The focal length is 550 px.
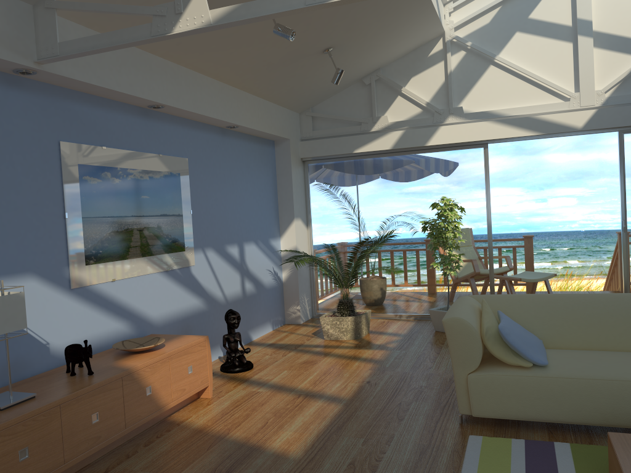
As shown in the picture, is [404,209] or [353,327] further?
[404,209]

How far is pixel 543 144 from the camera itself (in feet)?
39.0

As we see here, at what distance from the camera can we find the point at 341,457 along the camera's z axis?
2902 millimetres

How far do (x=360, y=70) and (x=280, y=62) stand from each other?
54.2 inches

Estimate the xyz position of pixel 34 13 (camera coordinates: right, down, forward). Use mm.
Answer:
(-1570, -1243, 3049)

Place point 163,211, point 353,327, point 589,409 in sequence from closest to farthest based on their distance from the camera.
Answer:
point 589,409
point 163,211
point 353,327

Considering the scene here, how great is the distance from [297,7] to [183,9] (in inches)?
24.0

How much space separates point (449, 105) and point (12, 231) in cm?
463

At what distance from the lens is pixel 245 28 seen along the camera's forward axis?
4.25 m

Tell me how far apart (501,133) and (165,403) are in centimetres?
440

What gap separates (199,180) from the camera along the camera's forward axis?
16.2 feet

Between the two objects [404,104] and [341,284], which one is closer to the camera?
[341,284]

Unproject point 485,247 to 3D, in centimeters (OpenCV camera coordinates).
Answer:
(191, 13, 614)

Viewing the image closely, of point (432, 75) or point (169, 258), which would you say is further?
point (432, 75)

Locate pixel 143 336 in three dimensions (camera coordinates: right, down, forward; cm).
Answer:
(-130, 76, 413)

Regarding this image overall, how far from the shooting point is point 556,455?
108 inches

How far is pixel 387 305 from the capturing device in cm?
658

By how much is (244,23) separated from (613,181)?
1095 centimetres

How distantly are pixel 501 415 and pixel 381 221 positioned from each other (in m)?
3.65

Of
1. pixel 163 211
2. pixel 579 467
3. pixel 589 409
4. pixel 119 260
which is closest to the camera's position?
pixel 579 467

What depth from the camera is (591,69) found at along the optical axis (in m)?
5.60

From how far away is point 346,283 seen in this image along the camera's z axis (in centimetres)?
566

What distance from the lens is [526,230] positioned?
12.1 m
